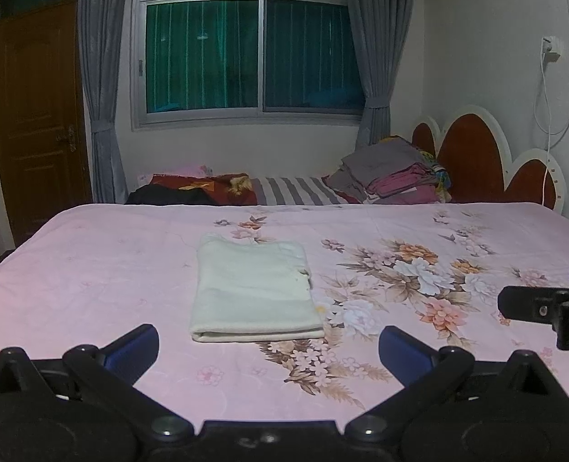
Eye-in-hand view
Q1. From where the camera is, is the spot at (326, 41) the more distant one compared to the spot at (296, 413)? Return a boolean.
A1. true

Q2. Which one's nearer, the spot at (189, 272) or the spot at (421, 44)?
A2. the spot at (189, 272)

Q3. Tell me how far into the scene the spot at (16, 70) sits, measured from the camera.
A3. about 163 cm

